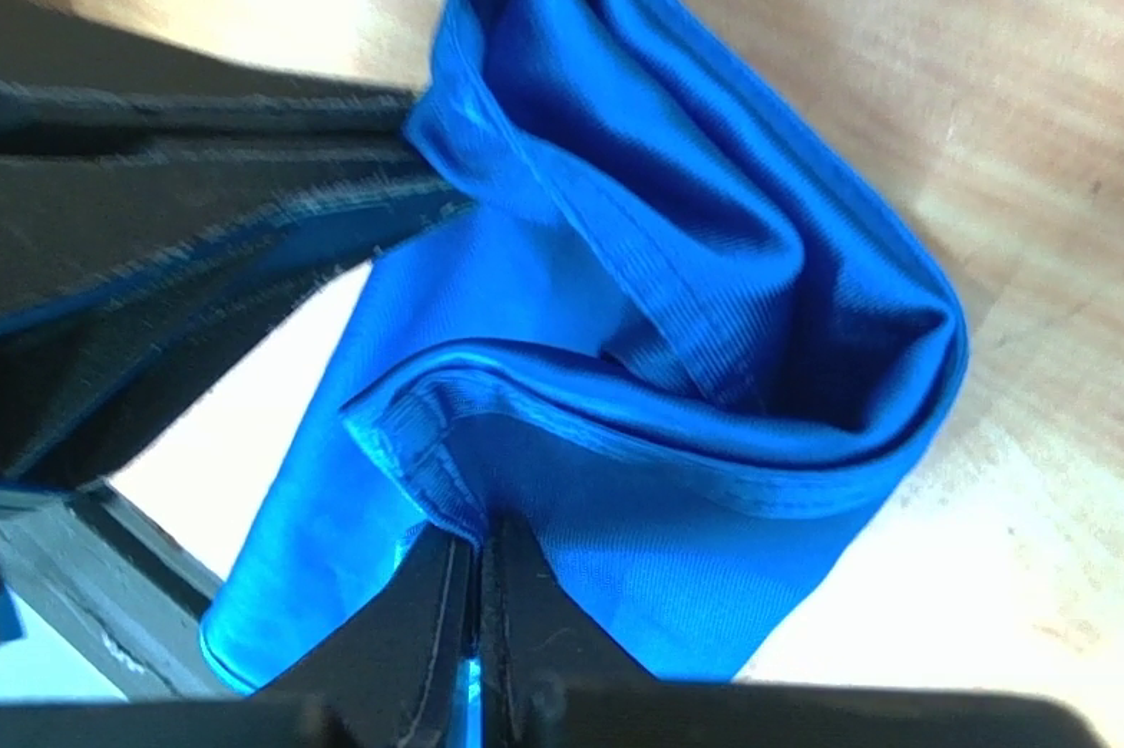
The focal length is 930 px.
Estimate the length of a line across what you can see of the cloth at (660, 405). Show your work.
Actual size ≈ 9.0 cm
Edge pixels: (364, 291), (890, 494)
Apparent size = √((890 − 364)² + (494 − 291)²) = 564 px
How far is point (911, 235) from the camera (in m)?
0.114
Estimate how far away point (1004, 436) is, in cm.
12.4
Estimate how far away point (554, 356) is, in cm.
12.7
